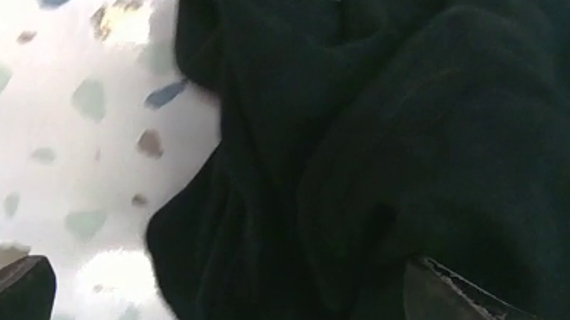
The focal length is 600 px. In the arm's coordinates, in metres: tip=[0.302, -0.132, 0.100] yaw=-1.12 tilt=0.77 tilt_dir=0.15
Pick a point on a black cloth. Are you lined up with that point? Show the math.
Black cloth: at (512, 110)
Where the gripper would land, going straight down: (173, 211)
Offset right in the image ≈ 0.067 m
Offset up in the image ≈ 0.040 m
Image right, in the arm's axes = (cos(yaw), sin(yaw)) = (cos(-1.12), sin(-1.12)) = (0.436, -0.900)
Image up, in the arm's axes = (-sin(yaw), cos(yaw)) = (0.900, 0.436)
Move = offset right × image right + offset up × image up = 0.067 × (0.436, -0.900) + 0.040 × (0.900, 0.436) = (0.065, -0.043) m
New position = tip + move = (0.302, -0.132) + (0.065, -0.043) = (0.367, -0.175) m
Length of the move = √(0.065² + (-0.043)²) = 0.078 m
Lined up (within 0.02 m)? 0.078 ≥ 0.02, so no
